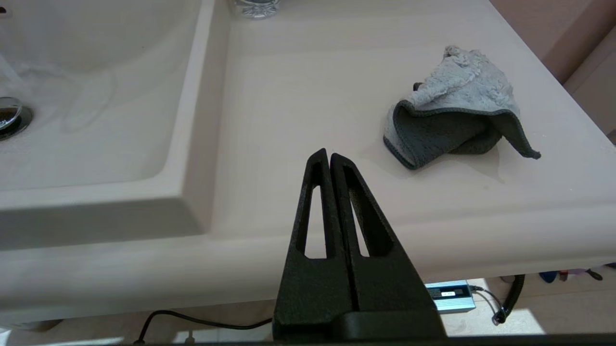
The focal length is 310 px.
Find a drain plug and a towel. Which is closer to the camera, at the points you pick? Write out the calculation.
Drain plug: at (16, 114), depth ≈ 37.6 cm
Towel: at (456, 114), depth ≈ 25.6 cm
Depths: 25.6 < 37.6
Closer to the camera: towel
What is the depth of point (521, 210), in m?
0.254
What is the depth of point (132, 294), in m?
0.232
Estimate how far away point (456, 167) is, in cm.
27.5
